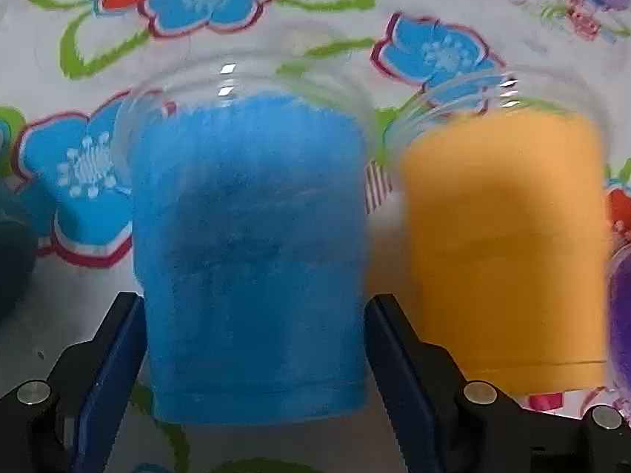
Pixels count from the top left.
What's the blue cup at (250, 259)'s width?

Roughly 54 millimetres

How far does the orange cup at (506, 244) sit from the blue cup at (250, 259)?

Roughly 61 millimetres

